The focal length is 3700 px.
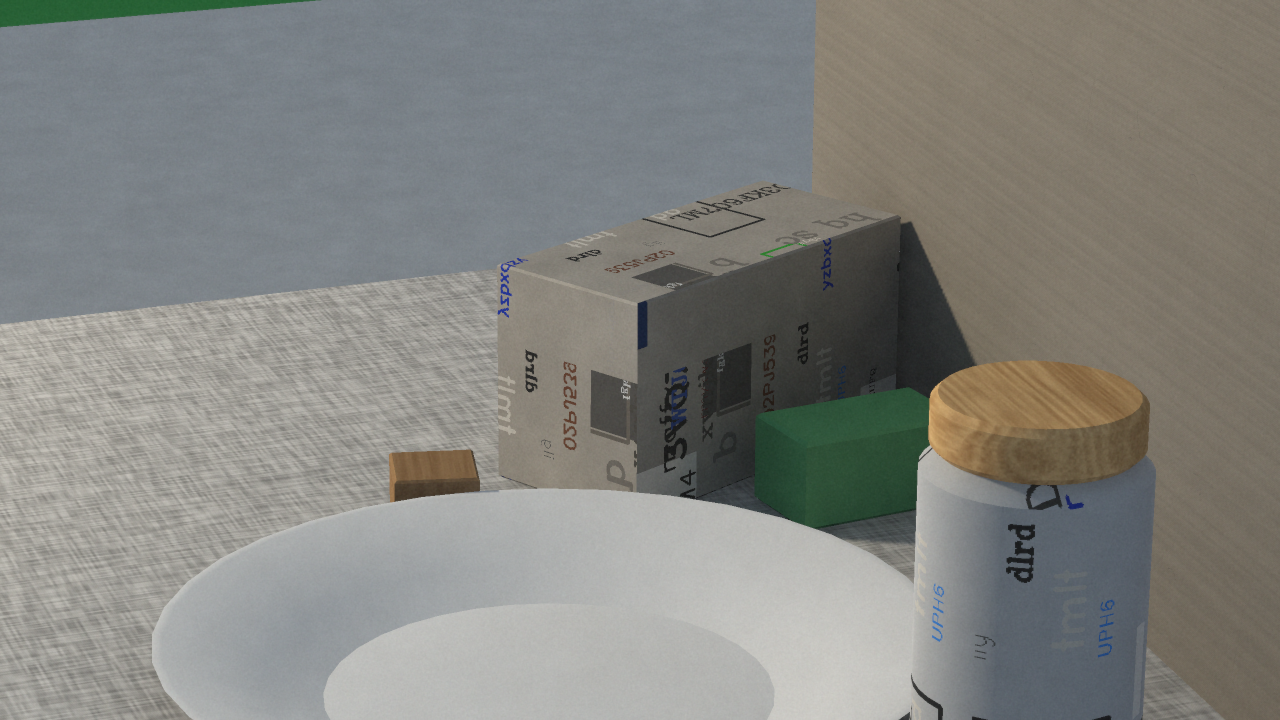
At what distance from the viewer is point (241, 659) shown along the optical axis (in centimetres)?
106.0

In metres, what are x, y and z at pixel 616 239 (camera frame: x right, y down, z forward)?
(-0.008, -0.040, 1.237)

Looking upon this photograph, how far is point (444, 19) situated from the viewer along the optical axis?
18.440ft

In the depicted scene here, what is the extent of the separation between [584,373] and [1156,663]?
8.52 inches

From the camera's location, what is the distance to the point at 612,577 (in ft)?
3.713

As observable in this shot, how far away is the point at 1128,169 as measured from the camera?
3.566 ft

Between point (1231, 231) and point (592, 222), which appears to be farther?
point (592, 222)

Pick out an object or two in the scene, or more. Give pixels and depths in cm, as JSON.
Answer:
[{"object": "box", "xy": [690, 338], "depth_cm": 119.6}, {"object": "block", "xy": [842, 457], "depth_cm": 118.8}]

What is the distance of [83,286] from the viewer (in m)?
4.374

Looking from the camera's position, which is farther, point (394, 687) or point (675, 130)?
point (675, 130)

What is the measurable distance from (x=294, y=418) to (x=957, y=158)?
0.251 metres

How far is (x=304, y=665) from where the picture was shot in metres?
1.072

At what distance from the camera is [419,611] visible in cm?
111.4

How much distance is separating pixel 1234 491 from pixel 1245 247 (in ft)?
0.233

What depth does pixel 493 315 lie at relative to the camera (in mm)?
1397

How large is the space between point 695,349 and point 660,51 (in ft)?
14.005

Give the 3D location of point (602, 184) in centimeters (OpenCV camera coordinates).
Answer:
(-4.9, -22.7, 478.9)

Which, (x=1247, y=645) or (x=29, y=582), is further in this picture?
(x=29, y=582)
